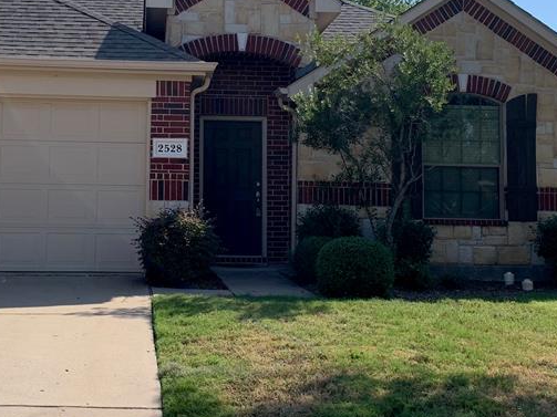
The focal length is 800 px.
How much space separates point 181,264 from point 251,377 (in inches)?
167

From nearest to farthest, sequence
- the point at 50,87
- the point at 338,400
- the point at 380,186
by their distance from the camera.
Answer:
1. the point at 338,400
2. the point at 50,87
3. the point at 380,186

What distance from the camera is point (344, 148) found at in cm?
1055

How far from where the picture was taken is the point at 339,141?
10440 millimetres

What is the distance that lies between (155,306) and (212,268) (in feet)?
13.1

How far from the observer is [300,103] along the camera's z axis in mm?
10622

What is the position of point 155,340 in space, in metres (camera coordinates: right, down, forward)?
(-1.01, 1.08, 6.58)

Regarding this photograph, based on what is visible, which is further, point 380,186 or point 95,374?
point 380,186

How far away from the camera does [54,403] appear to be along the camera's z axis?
4.91 metres

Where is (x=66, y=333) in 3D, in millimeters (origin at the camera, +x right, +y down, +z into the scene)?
(-1820, 1078, 6821)

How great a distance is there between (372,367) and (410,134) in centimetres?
545

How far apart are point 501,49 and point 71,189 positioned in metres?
6.93

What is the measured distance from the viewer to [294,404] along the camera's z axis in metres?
4.82

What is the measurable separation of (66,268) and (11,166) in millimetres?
1521

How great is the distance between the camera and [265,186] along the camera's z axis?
13.1m

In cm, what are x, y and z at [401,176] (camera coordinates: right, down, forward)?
(166, -45, 1112)

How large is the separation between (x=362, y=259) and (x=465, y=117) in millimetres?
4318

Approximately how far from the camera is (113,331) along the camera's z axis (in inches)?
273

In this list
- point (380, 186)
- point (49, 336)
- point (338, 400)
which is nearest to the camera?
point (338, 400)

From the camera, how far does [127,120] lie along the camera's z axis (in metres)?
10.5

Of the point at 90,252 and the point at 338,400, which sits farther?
the point at 90,252

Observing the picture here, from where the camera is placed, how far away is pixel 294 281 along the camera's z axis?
35.2 feet

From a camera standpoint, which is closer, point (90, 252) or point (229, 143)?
point (90, 252)
